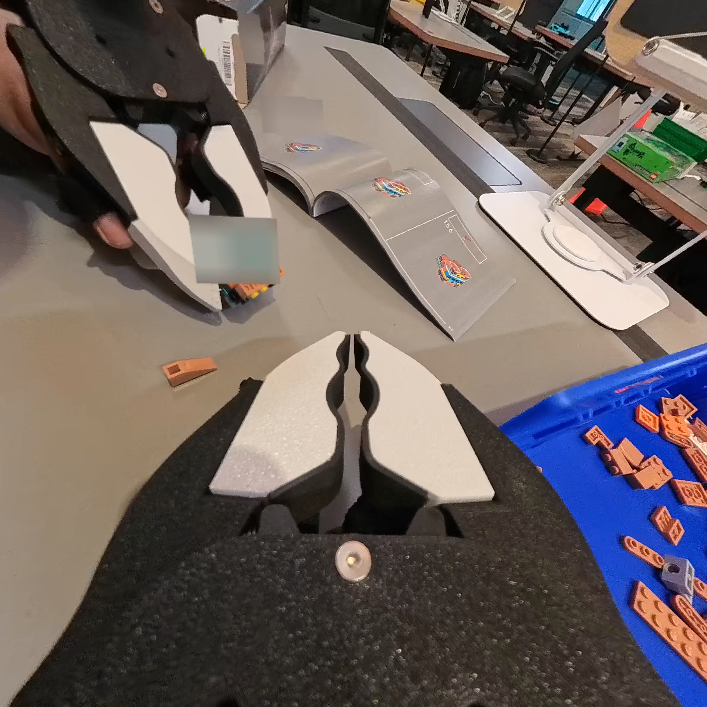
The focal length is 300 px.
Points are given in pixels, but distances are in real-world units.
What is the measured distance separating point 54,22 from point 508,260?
35.2 centimetres

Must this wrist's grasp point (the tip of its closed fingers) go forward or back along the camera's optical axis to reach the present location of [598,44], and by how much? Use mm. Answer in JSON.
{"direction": "forward", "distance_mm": 2929}

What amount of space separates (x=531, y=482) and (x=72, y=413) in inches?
7.55

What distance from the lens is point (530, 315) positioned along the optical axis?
28.0cm

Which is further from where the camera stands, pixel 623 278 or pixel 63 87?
pixel 623 278

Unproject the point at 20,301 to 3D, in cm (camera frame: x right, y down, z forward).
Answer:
(-18.5, -2.9, 16.5)

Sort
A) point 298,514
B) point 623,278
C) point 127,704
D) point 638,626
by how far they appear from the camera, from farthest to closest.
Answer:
point 623,278 → point 638,626 → point 298,514 → point 127,704

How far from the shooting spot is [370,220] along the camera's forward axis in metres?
0.237

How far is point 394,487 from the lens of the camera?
0.068m

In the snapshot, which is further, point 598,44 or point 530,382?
point 598,44

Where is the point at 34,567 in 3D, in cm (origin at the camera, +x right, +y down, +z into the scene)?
(-12.2, 8.2, 11.3)

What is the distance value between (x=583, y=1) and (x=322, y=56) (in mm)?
6779

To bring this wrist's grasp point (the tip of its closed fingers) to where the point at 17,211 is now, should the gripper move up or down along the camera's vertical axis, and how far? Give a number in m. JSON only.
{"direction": "up", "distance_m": 0.085}

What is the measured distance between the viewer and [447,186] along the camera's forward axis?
14.93 inches

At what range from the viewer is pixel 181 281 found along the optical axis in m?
0.157

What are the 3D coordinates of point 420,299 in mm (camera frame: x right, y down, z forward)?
(53, -43, 237)

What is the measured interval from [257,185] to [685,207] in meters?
1.609

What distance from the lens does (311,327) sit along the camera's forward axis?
0.207 meters

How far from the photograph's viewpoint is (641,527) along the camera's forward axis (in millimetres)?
186

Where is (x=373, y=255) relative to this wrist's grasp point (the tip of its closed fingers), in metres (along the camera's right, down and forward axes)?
(0.018, -0.080, 0.122)

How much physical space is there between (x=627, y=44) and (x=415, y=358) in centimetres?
41.9

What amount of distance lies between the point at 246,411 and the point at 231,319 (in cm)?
12.7

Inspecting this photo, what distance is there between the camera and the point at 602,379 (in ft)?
0.321

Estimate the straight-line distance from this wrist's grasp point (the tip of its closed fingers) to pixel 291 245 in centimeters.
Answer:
14.0

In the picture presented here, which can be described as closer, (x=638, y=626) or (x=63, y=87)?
(x=63, y=87)

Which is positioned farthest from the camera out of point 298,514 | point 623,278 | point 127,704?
point 623,278

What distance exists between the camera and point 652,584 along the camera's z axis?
0.552 ft
